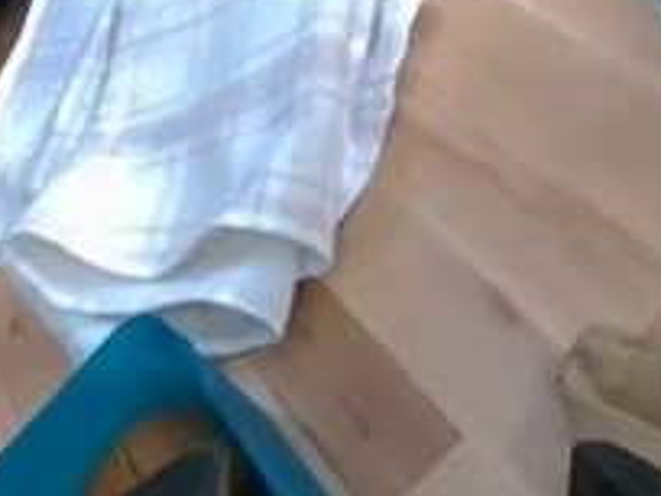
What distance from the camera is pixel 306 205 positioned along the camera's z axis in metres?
0.404

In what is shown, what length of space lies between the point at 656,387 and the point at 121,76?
0.312 metres

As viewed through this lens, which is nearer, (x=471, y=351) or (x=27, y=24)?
(x=471, y=351)

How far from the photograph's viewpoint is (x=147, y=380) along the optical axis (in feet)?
1.242

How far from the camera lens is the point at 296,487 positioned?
0.317 m

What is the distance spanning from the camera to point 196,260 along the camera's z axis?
41.6 centimetres

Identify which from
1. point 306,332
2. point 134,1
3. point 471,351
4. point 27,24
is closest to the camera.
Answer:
point 471,351

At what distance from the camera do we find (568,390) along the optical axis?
32.6cm

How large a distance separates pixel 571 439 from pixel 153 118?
0.844 feet

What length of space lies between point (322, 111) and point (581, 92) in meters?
0.100

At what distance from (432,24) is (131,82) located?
0.505 feet

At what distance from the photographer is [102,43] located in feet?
1.800

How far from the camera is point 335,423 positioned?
38.3cm

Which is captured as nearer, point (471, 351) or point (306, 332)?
point (471, 351)

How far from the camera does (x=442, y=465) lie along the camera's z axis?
1.156 ft

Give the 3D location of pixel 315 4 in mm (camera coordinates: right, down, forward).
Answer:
(-6, -101, 445)

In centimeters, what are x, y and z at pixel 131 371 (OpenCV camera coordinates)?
(-7.2, 4.5, 37.6)

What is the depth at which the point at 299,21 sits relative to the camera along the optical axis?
449 mm

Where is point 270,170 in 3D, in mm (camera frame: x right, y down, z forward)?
(-23, -30, 409)

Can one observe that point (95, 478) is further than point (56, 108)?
No

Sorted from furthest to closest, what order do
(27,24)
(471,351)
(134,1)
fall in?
(27,24) → (134,1) → (471,351)

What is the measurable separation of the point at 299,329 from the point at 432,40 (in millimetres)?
136

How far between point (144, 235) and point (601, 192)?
18.5cm
